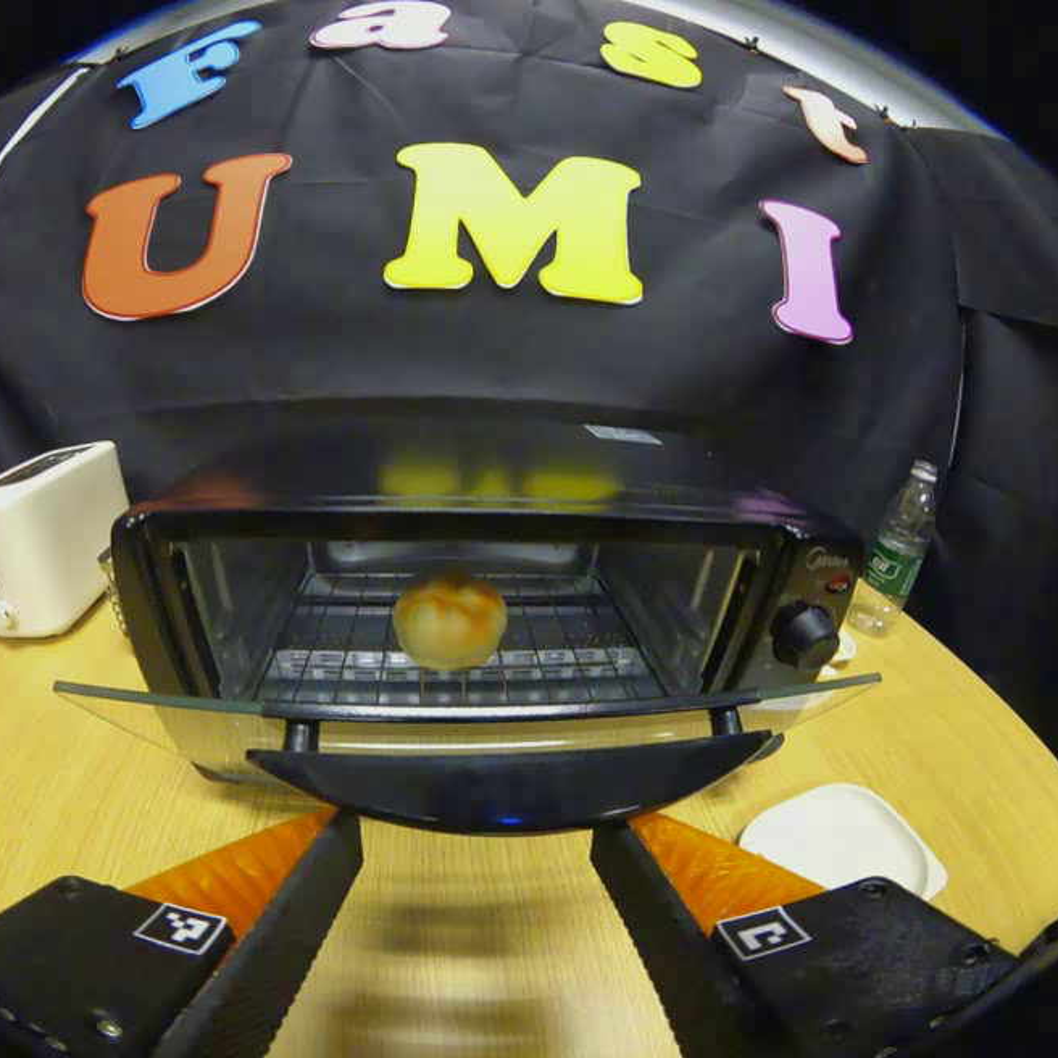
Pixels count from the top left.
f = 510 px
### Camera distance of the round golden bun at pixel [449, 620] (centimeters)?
26.4 centimeters.

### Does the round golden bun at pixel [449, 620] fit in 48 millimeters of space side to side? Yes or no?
No.

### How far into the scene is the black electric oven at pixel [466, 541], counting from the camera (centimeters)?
17.1 centimeters.

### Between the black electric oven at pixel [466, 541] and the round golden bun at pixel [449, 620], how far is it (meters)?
0.101 meters.

